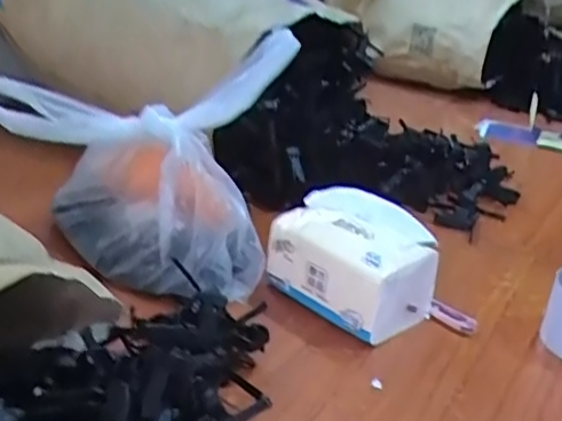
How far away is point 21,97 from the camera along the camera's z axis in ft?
2.010

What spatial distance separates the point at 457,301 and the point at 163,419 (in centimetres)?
33.6

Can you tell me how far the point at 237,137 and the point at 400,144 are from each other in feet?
0.757

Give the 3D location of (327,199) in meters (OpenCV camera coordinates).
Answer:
(0.044, -0.010, 0.619)

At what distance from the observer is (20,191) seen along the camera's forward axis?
2.443 feet

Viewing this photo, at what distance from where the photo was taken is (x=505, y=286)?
66.9 cm

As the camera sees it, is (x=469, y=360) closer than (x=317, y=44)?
Yes

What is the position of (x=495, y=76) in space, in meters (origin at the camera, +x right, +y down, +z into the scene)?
(0.469, -0.295, 1.450)

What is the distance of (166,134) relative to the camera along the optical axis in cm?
60.8

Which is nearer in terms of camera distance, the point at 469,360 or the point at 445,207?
the point at 469,360

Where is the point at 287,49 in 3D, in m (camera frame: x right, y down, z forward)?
(0.006, -0.148, 0.613)

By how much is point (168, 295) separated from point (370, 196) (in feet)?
0.687

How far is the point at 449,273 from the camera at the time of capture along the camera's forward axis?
0.656 meters

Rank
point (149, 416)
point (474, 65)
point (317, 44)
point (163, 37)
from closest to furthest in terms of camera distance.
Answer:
1. point (149, 416)
2. point (163, 37)
3. point (317, 44)
4. point (474, 65)

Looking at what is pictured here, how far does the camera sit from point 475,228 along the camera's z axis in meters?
0.789

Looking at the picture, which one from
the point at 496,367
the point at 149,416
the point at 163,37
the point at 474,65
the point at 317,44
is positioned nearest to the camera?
the point at 149,416

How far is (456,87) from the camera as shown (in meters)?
1.445

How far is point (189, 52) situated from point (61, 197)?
0.224 metres

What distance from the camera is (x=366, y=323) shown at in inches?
21.69

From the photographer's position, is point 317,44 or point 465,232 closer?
point 465,232

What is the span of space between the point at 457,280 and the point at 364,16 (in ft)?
3.373

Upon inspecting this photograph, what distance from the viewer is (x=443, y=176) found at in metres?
0.925

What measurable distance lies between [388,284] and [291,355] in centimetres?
10.0
